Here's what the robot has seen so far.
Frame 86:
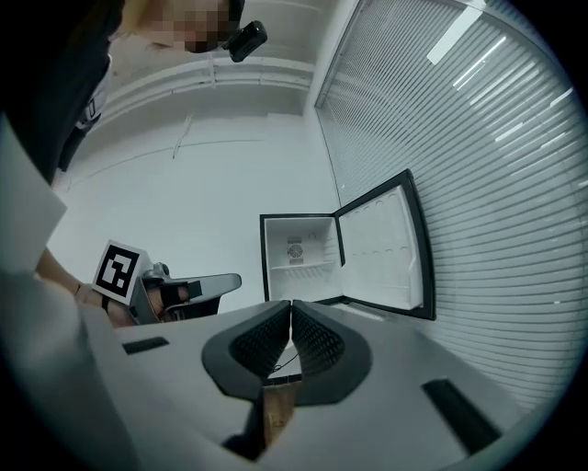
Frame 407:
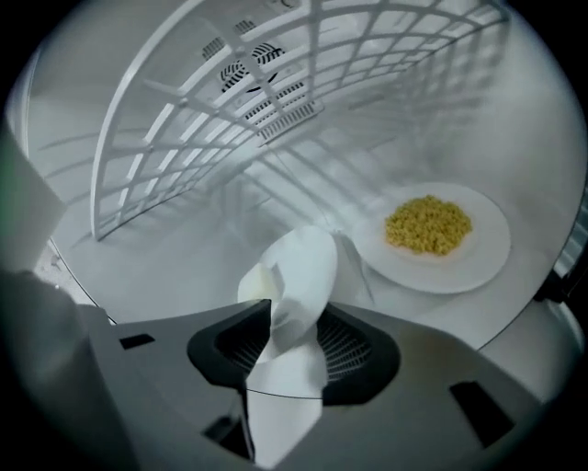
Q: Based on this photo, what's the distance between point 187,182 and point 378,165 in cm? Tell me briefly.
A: Looks like 26.2 cm.
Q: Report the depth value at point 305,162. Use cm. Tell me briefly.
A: Maybe 17.9 cm.
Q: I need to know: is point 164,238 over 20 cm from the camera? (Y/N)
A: N
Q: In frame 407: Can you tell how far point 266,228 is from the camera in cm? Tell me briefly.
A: Point 266,228 sits about 23.4 cm away.
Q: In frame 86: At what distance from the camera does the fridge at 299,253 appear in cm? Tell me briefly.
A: Approximately 87.3 cm.
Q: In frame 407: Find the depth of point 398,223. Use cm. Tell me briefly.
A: 12.1 cm, roughly.
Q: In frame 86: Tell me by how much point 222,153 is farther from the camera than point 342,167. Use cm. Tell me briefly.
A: Around 30.0 cm, I think.
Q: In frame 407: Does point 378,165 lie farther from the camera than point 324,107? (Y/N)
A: Y
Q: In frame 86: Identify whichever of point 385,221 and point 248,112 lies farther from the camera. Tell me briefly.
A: That would be point 248,112.
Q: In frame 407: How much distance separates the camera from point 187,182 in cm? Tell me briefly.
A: About 15.1 cm.
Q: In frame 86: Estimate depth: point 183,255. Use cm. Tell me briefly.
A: Depth: 85.7 cm.
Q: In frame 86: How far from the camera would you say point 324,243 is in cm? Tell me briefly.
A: 85.4 cm or so.
